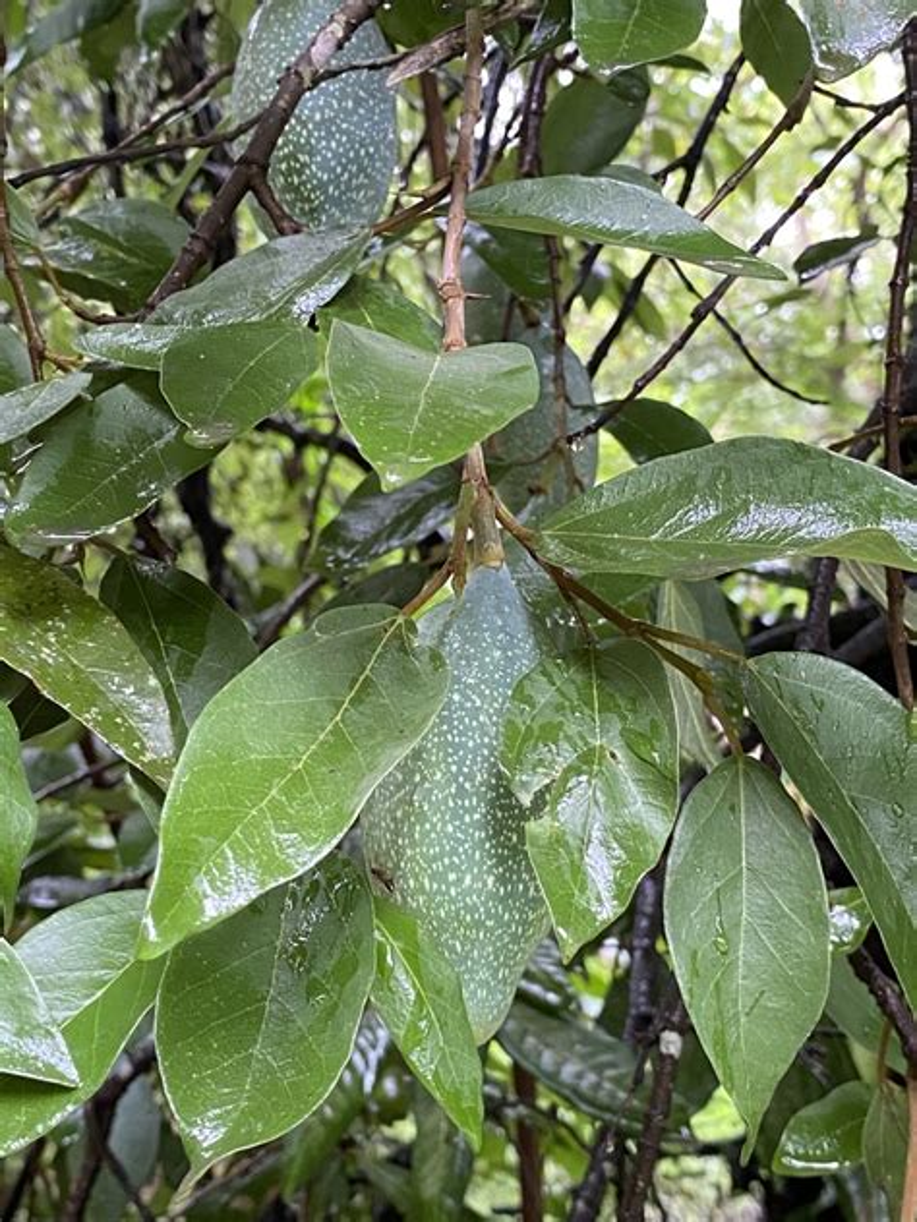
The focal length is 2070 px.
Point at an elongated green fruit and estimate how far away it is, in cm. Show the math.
Location: (465, 807)
Opposite edges: (476, 571), (476, 1039)
Apparent span = 1039 - 571 = 468 px
Actual span ~ 9.3 cm
Distance = focal length * actual span / apparent span = 2070 * 9.3 / 468 = 41.1 cm
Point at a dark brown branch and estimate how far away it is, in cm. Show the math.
Location: (730, 281)
Opposite edges: (579, 439), (896, 99)
Apparent span = sqrt((896 - 579)**2 + (439 - 99)**2) = 465 px
Actual span ~ 12.2 cm
Distance = focal length * actual span / apparent span = 2070 * 12.2 / 465 = 54.3 cm
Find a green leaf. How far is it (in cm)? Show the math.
Location: (747, 927)
Opposite edges: (736, 760), (751, 1147)
Apparent span = sqrt((751 - 736)**2 + (1147 - 760)**2) = 387 px
Actual span ~ 7.6 cm
Distance = focal length * actual span / apparent span = 2070 * 7.6 / 387 = 40.7 cm
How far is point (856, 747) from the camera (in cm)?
41.3
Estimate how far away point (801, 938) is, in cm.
40.8
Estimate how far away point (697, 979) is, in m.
0.401
